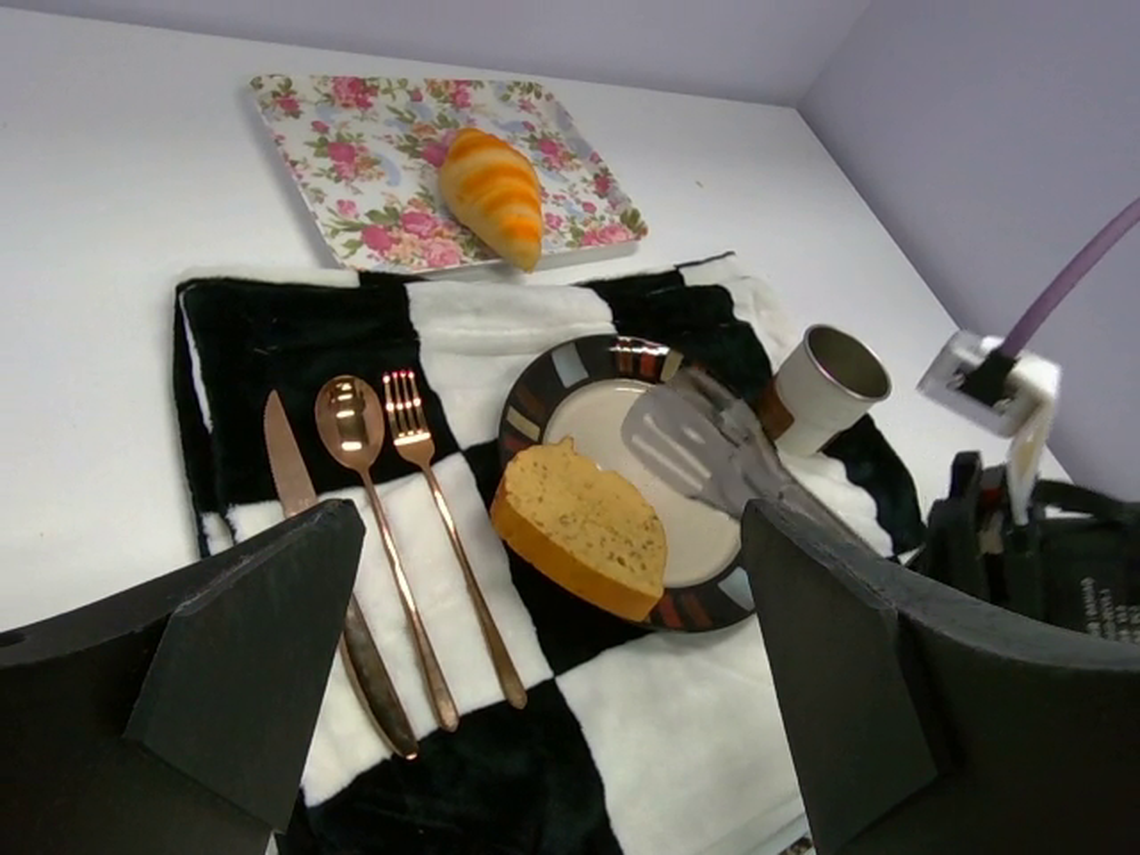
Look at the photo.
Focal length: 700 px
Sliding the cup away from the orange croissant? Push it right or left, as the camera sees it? right
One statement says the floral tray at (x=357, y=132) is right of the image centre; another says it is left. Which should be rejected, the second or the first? the first
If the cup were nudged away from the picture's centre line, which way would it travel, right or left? right
